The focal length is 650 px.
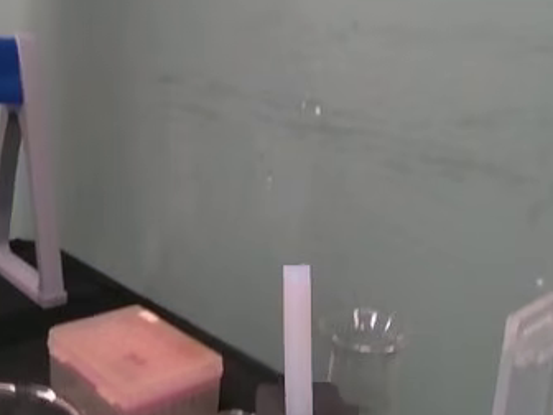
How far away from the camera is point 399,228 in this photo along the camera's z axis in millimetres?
798

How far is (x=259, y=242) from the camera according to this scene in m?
0.987

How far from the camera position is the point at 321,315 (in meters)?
0.916

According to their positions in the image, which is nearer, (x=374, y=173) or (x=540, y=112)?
(x=540, y=112)

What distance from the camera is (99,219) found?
1330 millimetres

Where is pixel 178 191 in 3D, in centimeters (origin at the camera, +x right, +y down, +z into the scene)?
(-17.0, -2.8, 111.8)

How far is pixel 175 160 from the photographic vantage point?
3.649ft

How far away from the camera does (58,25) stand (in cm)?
134.7

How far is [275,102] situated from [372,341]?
0.643 m

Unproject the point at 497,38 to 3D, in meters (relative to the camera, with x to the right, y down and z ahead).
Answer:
(0.231, -0.177, 0.672)

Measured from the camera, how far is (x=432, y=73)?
0.734 meters

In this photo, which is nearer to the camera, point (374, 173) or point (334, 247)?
point (374, 173)

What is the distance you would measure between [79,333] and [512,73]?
0.490 meters

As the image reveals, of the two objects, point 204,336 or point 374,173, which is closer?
point 204,336

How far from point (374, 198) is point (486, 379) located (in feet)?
0.804

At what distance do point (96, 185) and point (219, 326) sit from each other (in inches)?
17.11

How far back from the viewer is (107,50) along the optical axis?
121.9 cm

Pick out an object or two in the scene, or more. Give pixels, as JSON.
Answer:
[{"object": "rod", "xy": [298, 374]}]
